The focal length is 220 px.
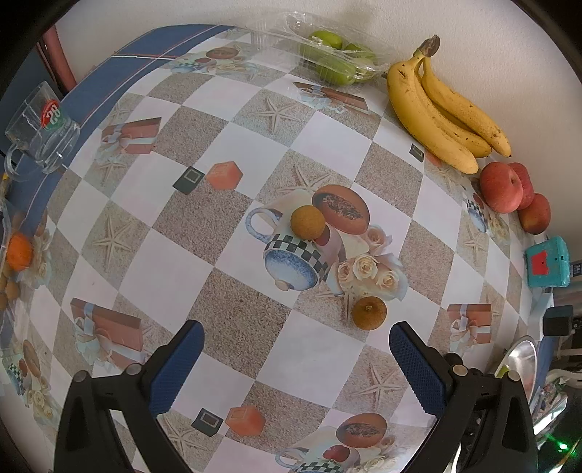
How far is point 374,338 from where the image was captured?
16.9cm

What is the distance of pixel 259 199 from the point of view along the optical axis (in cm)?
17.7

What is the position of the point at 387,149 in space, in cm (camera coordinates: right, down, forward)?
(10.1, -11.5, 20.7)

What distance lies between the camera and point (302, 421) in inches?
5.74

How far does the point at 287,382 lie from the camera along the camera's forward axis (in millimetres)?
152

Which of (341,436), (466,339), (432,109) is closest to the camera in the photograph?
(341,436)

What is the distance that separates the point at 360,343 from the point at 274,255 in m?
0.099

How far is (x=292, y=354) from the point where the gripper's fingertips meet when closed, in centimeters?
4.8

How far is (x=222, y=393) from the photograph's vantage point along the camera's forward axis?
142 millimetres

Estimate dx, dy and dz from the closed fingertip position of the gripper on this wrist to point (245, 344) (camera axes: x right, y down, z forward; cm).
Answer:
(-3.6, 3.1, 2.3)

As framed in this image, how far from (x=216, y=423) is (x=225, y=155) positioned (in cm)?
22.9

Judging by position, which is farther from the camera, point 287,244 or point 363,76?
point 363,76

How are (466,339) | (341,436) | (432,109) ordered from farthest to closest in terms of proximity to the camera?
(432,109)
(466,339)
(341,436)

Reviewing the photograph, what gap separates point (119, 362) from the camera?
0.130m

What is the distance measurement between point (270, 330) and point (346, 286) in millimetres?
69

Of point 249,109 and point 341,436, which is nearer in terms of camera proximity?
point 341,436

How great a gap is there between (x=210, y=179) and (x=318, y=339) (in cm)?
15.8

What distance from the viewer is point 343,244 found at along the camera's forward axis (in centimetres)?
18.0

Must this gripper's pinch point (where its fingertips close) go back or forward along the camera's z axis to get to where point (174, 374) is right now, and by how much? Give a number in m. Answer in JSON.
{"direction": "back", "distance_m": 0.059}

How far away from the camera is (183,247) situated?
16.0 centimetres

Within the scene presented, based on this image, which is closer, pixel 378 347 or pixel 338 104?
pixel 378 347

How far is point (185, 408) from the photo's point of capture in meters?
0.133

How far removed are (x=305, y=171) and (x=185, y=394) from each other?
0.702 ft

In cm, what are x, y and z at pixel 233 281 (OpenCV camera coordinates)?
(-4.5, 1.9, 16.2)

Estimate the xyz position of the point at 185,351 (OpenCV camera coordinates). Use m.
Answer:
(-0.048, 0.042, 0.083)

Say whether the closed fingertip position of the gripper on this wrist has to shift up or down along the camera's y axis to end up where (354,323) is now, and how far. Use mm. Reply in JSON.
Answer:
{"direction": "down", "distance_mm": 20}

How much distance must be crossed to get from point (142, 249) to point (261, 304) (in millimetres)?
110
